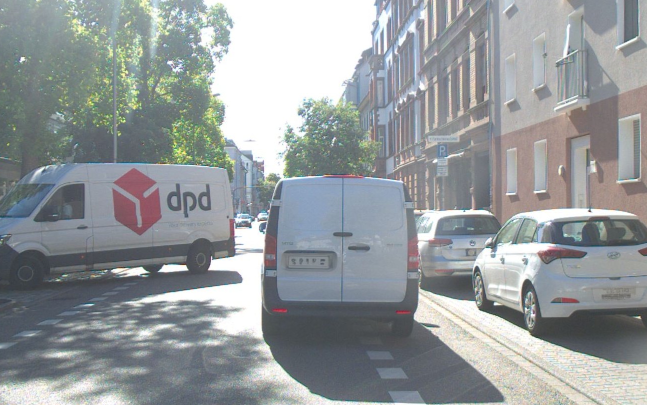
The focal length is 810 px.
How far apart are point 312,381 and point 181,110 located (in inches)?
1679

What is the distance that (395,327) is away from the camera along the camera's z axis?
30.1ft

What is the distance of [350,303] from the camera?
910cm

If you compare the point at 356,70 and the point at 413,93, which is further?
the point at 356,70

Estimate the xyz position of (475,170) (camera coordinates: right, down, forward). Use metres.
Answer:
(5.87, -1.18, 31.09)

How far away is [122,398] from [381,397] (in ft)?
7.05

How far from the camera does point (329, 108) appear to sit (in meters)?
46.7

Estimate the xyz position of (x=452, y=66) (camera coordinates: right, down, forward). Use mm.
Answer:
(5678, -5689, 35518)

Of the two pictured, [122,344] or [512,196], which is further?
[512,196]

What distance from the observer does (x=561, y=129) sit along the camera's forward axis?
21.3 m

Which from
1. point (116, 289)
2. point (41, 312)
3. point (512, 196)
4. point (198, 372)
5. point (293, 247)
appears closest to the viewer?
point (198, 372)

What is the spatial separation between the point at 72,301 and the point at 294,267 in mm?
6957

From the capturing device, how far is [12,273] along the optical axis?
1580 centimetres

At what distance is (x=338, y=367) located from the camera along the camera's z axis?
7877mm

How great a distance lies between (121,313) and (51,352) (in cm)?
326

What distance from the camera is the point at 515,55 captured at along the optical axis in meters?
25.2

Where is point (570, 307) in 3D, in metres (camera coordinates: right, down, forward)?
(2.91, 1.17, 9.51)

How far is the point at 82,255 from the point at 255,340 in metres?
8.61

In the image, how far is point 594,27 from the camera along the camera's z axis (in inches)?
746

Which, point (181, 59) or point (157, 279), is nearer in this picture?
point (157, 279)

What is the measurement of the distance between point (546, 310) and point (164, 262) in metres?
11.1

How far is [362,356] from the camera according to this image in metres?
8.55

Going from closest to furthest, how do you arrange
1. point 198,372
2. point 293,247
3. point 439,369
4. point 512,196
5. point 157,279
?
point 198,372 < point 439,369 < point 293,247 < point 157,279 < point 512,196
